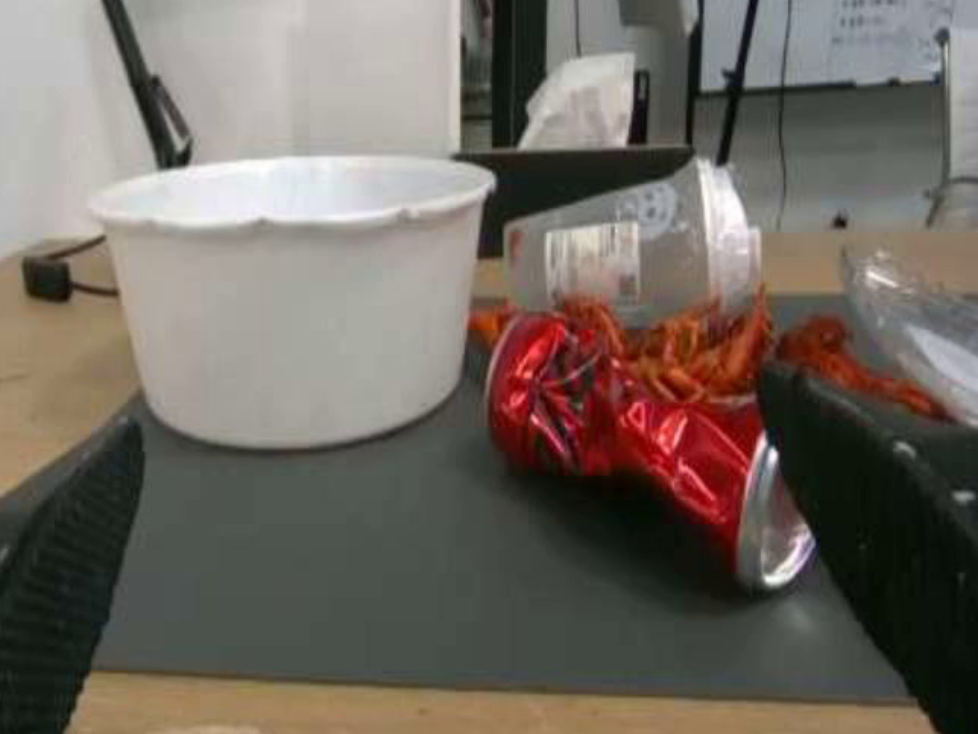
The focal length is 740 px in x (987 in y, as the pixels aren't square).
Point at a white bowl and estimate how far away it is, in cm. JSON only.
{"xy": [292, 313], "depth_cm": 33.6}
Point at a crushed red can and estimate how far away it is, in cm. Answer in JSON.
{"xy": [641, 442], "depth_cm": 25.6}
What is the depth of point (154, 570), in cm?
28.1
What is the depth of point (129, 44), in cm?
71.5
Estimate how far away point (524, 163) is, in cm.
69.7
